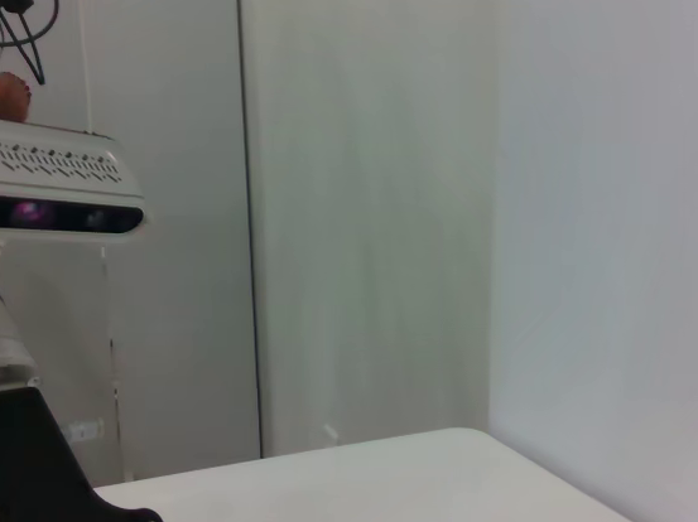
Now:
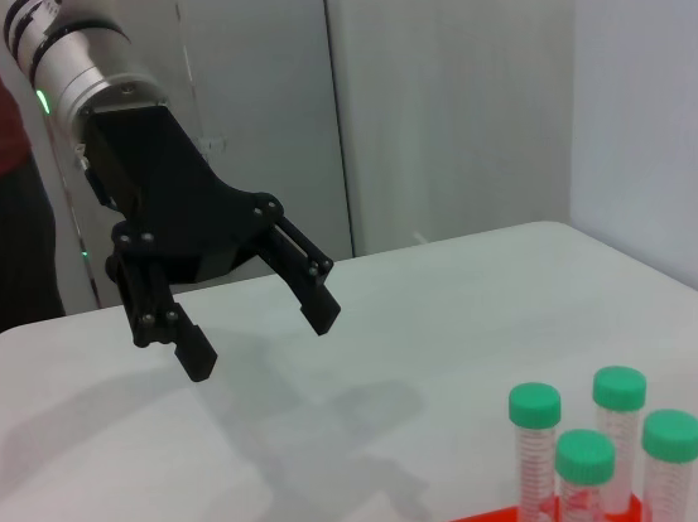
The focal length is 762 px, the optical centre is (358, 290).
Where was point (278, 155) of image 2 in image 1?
[187, 336]
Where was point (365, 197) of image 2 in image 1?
[276, 383]
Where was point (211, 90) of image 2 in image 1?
[122, 267]
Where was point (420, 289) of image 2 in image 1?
[317, 507]
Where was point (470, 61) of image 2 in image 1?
[386, 254]
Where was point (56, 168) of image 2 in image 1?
out of view
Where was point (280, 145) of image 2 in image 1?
[191, 326]
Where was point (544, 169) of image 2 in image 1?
[460, 367]
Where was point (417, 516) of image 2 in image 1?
out of view
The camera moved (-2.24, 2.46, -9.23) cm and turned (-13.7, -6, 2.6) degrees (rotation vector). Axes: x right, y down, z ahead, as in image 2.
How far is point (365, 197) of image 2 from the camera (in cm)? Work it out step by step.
Match in image 1: (276, 383)
Lens distortion: small
With the camera's turn undone = (276, 383) rotated by (13.7, 6, -2.6) degrees = (357, 202)
Shift in x = 357 - 365 = -8 px, too small to triangulate
Depth by eye: about 226.8 cm
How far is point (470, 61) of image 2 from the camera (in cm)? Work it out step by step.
Match in image 1: (386, 254)
Lens distortion: small
With the camera's turn undone = (386, 254) rotated by (13.7, 6, -2.6) degrees = (464, 61)
Shift in x = 464 - 470 = -6 px, too small to triangulate
Depth by eye: about 145.0 cm
